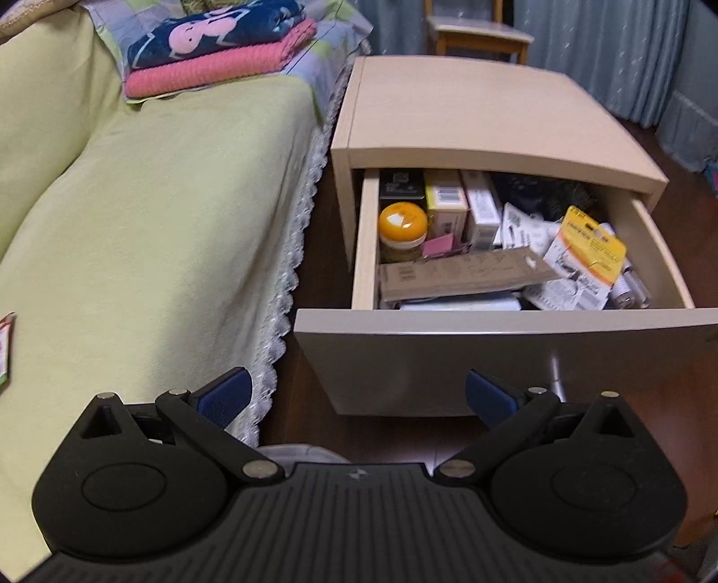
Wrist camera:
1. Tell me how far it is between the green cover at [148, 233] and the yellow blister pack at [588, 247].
47.5 cm.
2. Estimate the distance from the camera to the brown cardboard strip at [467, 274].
27.8 cm.
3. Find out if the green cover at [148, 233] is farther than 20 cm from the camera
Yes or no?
Yes.
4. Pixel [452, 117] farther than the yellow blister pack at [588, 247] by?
4.7 cm.
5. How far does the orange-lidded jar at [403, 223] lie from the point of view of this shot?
29.1 cm.
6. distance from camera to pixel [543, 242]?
32.7 cm.
